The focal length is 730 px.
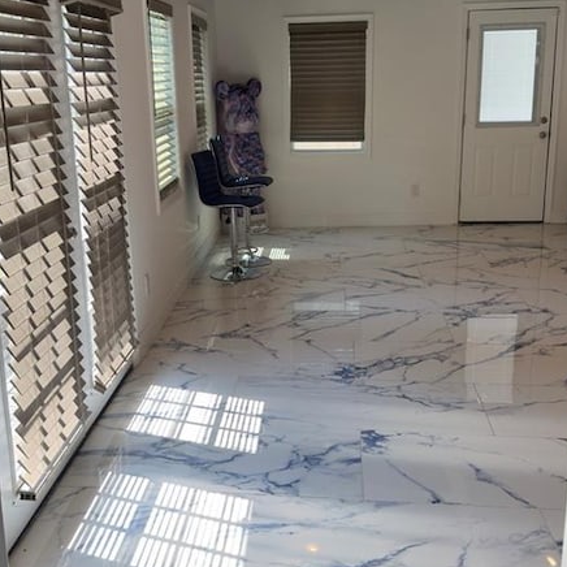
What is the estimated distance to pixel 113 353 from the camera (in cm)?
338

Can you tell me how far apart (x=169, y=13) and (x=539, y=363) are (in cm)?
301

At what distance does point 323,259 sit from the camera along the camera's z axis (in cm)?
595

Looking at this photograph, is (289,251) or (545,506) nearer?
(545,506)

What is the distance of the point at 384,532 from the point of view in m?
2.43

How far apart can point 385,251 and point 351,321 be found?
181 centimetres

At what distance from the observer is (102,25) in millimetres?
3078

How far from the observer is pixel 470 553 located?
7.60ft

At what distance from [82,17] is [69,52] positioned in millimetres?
180

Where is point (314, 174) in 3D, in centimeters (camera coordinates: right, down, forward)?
(29, -104, 701)

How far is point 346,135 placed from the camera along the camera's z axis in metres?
6.91

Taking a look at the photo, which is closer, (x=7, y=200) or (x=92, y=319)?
(x=7, y=200)

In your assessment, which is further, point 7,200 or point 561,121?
point 561,121

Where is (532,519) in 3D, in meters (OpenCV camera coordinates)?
(0.83, 0.79, 2.49)

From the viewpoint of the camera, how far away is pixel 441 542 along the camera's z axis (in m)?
2.37

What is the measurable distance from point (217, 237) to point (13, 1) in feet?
15.1

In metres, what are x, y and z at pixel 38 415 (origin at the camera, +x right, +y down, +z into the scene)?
(-0.82, 0.44, 2.43)

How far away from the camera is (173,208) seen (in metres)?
4.77

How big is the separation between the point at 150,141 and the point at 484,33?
12.6 feet

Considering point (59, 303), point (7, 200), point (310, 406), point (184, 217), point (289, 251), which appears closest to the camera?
point (7, 200)

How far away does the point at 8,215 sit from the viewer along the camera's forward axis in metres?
2.20

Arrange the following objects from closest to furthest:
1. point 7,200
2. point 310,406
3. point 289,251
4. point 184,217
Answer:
point 7,200 → point 310,406 → point 184,217 → point 289,251

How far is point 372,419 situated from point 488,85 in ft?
14.9
